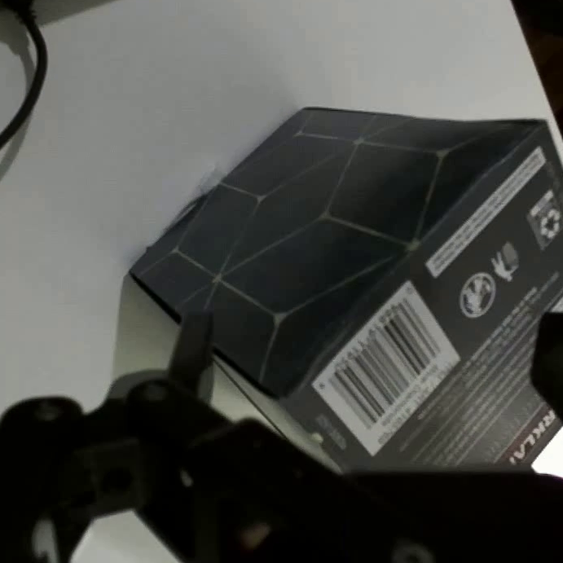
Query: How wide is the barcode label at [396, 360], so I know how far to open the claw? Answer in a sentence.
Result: A gripper closing on the barcode label at [396, 360] needs an opening of about 4.0 cm.
